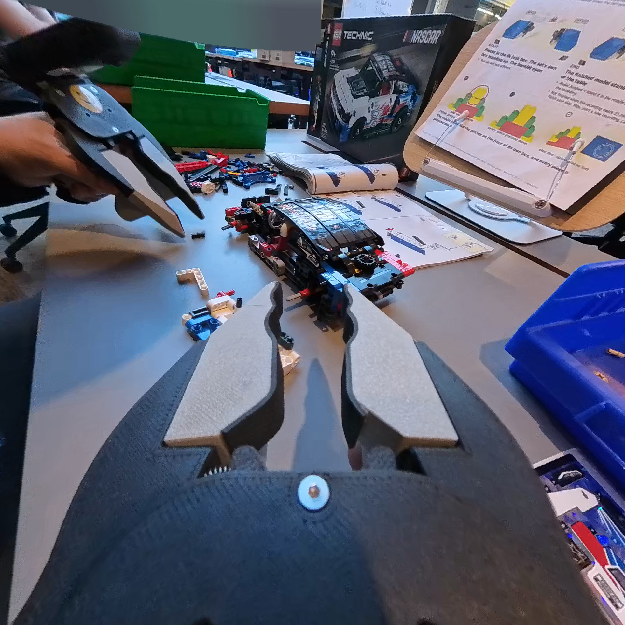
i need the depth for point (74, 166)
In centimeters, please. 26.0 cm.
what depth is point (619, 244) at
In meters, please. 1.609 m.
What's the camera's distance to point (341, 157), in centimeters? 68.4 cm.
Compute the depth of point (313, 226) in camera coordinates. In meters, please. 0.249 m.
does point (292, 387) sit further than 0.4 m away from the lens No.
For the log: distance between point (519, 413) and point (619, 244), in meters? 2.278 m.
